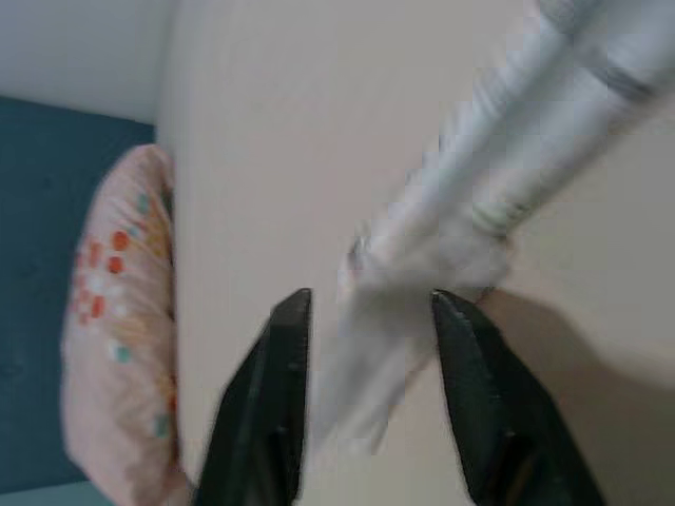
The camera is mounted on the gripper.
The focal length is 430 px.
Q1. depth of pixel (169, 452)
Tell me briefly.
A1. The distance from the camera to pixel (169, 452) is 24.2 inches.

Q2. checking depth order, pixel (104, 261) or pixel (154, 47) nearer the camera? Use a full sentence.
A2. Out of pixel (104, 261) and pixel (154, 47), closest to the camera is pixel (104, 261).

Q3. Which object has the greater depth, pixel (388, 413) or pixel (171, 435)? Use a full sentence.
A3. In terms of distance to the camera, between pixel (388, 413) and pixel (171, 435) the larger belongs to pixel (171, 435).

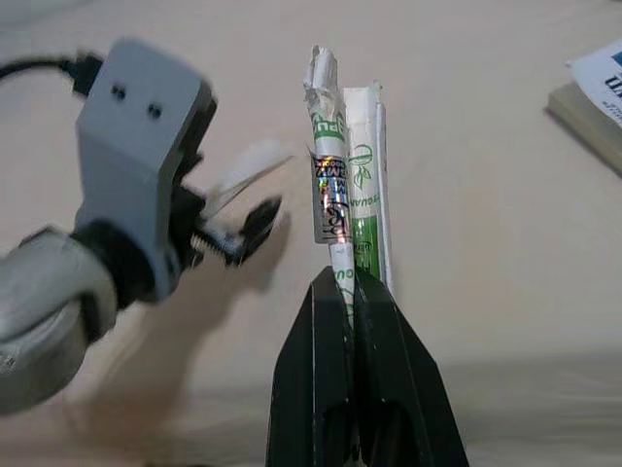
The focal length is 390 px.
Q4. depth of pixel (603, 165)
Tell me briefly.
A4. The distance from the camera to pixel (603, 165) is 10.1 inches.

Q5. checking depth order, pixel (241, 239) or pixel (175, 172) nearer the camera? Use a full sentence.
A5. Out of pixel (241, 239) and pixel (175, 172), closest to the camera is pixel (175, 172).

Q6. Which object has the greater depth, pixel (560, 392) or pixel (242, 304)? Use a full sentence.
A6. In terms of distance to the camera, between pixel (560, 392) and pixel (242, 304) the larger belongs to pixel (242, 304).

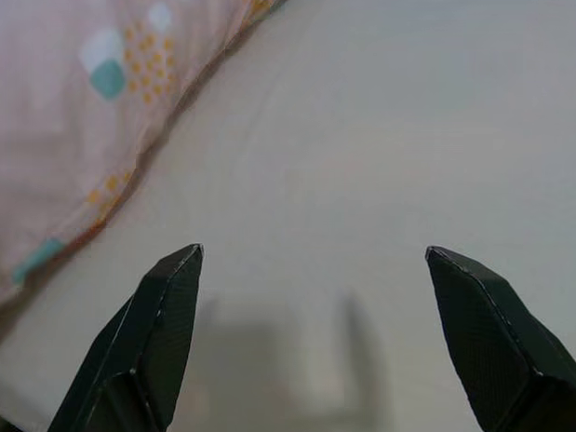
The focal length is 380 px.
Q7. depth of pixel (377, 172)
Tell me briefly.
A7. The distance from the camera to pixel (377, 172) is 10.1 inches.

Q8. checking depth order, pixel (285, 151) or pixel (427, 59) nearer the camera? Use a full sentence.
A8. Out of pixel (285, 151) and pixel (427, 59), closest to the camera is pixel (285, 151).

